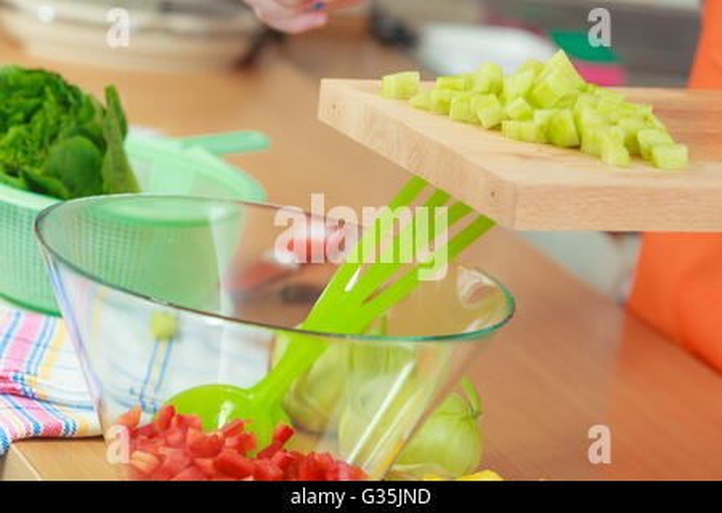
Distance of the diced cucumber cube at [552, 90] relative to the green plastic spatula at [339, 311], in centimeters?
The distance is about 17.0 cm.
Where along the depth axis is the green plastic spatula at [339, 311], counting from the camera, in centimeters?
83.6 cm from the camera.
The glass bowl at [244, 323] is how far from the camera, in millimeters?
I'd say 755 mm.
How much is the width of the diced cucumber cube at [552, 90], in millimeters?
16 mm wide.
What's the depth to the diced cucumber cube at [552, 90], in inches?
Close to 34.5 in.
